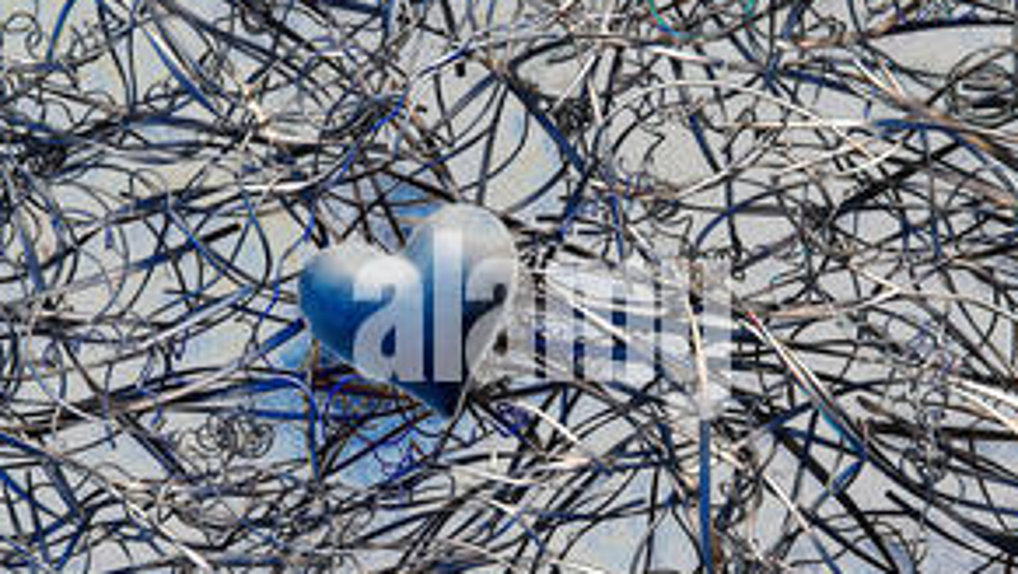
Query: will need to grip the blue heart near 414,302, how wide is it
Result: Around 1.9 inches
